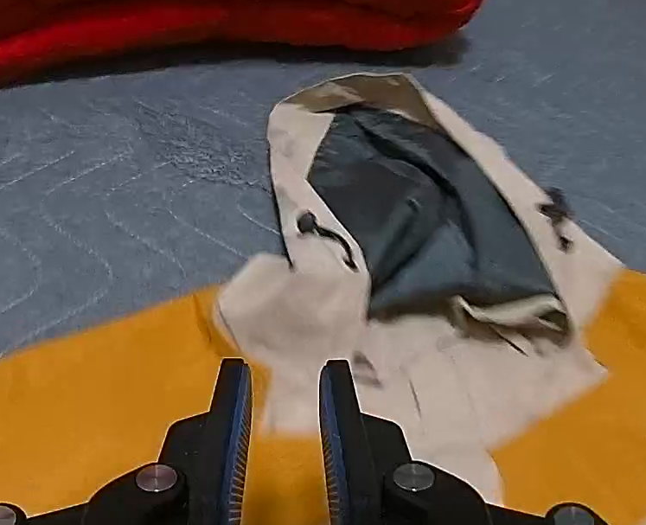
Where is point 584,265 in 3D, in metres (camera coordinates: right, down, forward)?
(0.159, 0.003, 0.295)

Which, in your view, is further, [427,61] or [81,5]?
[427,61]

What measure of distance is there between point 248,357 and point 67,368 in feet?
0.368

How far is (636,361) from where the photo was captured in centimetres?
32.1

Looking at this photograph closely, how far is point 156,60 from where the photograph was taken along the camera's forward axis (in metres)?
0.504

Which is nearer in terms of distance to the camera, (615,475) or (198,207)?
(615,475)

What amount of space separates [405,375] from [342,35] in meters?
0.351

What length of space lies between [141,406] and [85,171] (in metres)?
0.223

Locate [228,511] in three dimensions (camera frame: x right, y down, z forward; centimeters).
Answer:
(-1.4, 3.9, 7.5)

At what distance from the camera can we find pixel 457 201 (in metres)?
0.320

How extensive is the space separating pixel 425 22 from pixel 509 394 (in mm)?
378

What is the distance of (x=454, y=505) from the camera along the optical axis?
71mm

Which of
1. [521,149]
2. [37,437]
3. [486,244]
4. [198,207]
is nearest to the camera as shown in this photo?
[37,437]

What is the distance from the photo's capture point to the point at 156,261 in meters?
0.356

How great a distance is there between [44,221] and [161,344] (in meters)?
0.154

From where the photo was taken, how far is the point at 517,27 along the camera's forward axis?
635 millimetres

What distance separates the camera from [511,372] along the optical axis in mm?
305

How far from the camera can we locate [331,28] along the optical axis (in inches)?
19.15

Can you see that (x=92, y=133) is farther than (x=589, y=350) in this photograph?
Yes

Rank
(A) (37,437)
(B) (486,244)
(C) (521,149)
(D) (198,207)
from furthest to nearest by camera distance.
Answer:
(C) (521,149) > (D) (198,207) > (B) (486,244) > (A) (37,437)

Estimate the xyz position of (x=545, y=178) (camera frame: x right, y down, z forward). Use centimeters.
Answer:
(20.3, -7.3, 44.8)

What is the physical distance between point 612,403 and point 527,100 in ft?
1.158

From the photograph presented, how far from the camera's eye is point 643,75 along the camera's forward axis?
61.1cm
